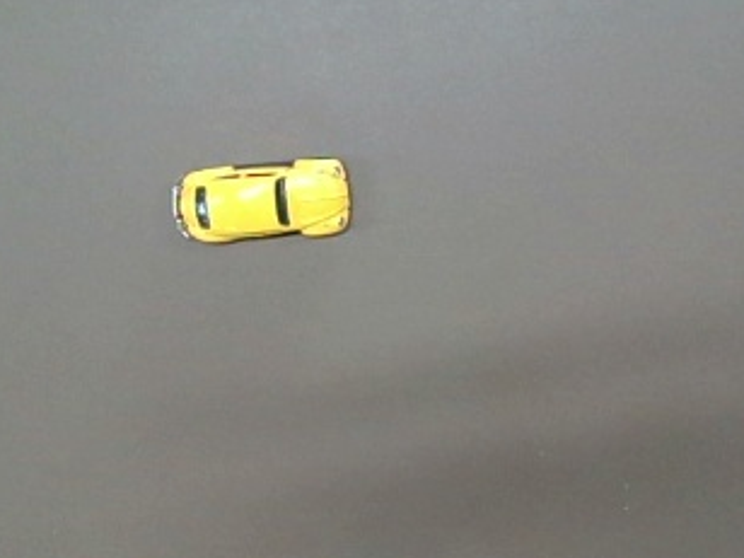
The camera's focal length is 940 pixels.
- Width across the car at (x=259, y=201), please. Report lengths in centimetres.
- Roughly 4.2 cm.
- The length of the car at (x=259, y=201) is what in centimetres?
- I'd put the car at (x=259, y=201) at 11.0 cm.
